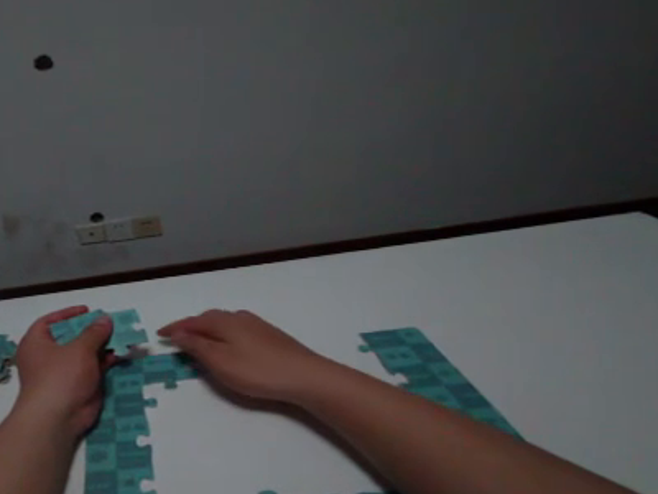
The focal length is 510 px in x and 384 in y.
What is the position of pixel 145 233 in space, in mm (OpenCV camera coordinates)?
(-515, -63, 1466)

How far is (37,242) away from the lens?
137.2 centimetres

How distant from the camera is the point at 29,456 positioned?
0.923ft

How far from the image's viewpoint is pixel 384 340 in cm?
50.4

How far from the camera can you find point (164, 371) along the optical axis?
43.7cm

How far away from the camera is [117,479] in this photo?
0.33m

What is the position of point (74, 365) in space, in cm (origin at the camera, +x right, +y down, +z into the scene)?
(-18.4, 11.9, 34.9)

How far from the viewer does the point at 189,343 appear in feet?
1.34

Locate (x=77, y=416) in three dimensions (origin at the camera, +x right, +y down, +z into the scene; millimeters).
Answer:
(-177, 169, 337)

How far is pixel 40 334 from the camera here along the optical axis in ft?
1.27

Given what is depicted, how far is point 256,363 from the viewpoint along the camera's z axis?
36.6cm

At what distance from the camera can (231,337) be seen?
0.39 m
